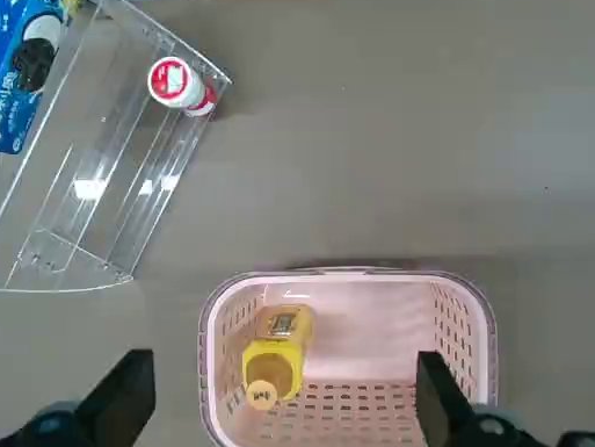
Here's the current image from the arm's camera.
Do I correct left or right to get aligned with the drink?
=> Left
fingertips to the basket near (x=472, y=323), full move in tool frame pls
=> Right: 168 millimeters; down: 101 millimeters; forward: 295 millimeters
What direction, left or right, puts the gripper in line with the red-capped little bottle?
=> Left
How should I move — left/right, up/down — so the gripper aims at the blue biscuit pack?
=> Left: 258 millimeters; up: 164 millimeters
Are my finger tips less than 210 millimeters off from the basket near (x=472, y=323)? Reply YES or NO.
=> NO
